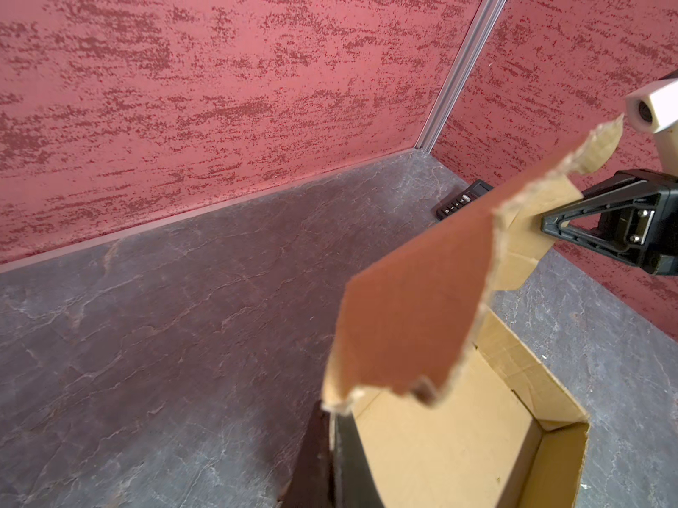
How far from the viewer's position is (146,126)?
313 mm

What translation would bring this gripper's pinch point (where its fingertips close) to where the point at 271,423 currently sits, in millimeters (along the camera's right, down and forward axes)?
(-60, 100, 175)

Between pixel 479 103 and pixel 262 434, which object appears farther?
pixel 479 103

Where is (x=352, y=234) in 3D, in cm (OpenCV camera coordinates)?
(2.1, -2.9, 46.5)

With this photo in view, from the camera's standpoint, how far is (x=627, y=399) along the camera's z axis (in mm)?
405

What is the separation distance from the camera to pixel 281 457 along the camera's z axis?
255 millimetres

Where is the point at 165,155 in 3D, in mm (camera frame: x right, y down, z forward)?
(-216, -114, 349)

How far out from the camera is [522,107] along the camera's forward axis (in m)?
0.61

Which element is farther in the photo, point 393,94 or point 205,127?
point 393,94

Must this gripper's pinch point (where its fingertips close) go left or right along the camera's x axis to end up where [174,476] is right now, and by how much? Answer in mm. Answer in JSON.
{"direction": "left", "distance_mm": 129}

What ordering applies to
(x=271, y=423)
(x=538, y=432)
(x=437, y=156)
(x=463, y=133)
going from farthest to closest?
(x=437, y=156)
(x=463, y=133)
(x=538, y=432)
(x=271, y=423)

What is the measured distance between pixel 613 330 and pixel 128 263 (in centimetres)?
72.8

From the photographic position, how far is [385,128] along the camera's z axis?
62.7 centimetres

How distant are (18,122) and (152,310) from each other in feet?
0.64

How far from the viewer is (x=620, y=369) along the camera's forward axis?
43.7 cm

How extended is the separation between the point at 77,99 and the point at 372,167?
1.568ft

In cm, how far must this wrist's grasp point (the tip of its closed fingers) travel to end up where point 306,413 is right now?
21.4

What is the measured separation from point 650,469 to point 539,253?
0.951ft

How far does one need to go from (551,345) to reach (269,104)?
0.52 m

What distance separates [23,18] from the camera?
0.686 ft

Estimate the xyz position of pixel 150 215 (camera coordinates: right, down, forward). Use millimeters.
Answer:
(-260, -50, 386)

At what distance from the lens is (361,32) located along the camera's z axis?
422 millimetres

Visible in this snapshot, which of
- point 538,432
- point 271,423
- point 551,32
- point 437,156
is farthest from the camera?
point 437,156

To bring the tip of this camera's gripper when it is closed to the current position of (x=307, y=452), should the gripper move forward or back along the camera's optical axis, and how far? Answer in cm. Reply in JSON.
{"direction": "back", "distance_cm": 2.4}

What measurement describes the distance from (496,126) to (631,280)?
1.291ft

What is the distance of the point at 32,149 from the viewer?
10.31 inches

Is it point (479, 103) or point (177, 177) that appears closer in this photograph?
point (177, 177)
